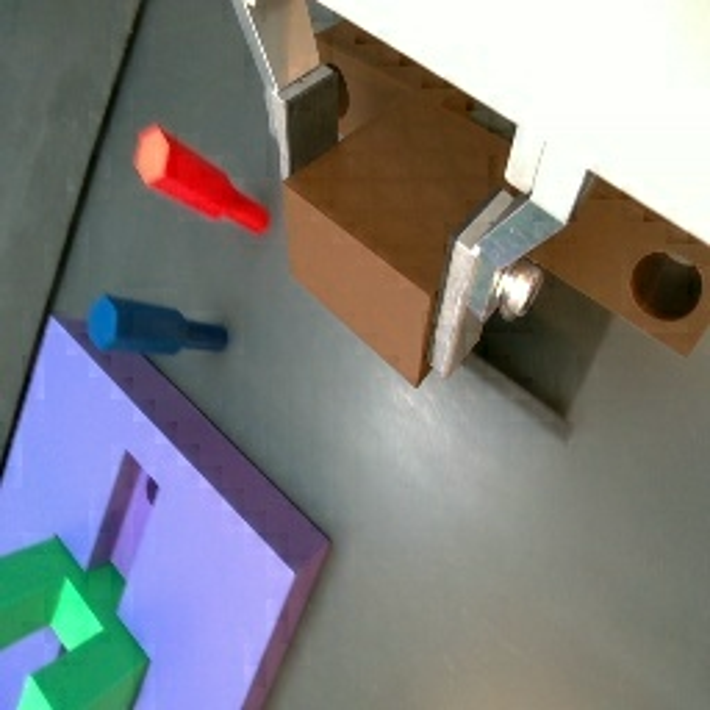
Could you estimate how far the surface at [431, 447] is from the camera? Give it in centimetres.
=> approximately 26.5 centimetres
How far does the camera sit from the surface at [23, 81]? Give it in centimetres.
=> approximately 33.7 centimetres
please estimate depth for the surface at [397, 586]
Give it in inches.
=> approximately 10.6 inches
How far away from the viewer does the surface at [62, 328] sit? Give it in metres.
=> approximately 0.308 metres
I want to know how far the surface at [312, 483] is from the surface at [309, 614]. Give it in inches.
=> approximately 2.6 inches
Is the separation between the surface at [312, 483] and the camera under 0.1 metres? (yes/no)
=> no
